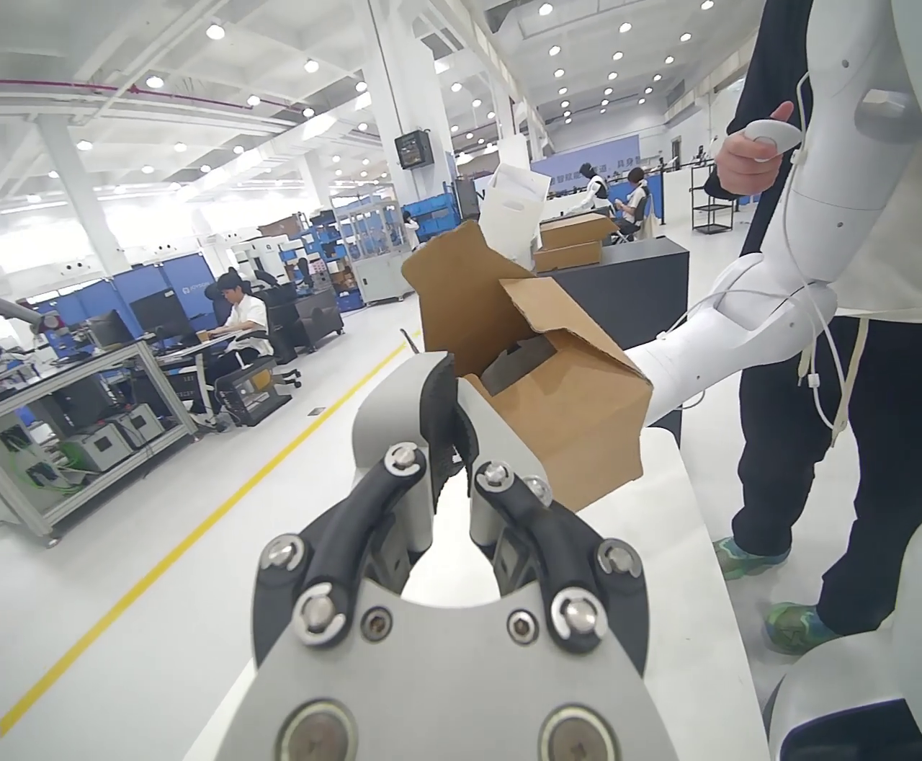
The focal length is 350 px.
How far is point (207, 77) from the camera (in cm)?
577.2
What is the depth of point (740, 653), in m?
0.326
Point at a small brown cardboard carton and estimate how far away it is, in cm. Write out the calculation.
Pixel: (571, 241)
Edge pixels: (570, 217), (578, 265)
Size in the image = sqrt((578 - 570)**2 + (265 - 217)**2) = 49 px
Real size ~ 16.3 cm
Depth = focal length * real size / size in the image = 350 * 16.3 / 49 = 116.4 cm
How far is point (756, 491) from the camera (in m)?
0.868
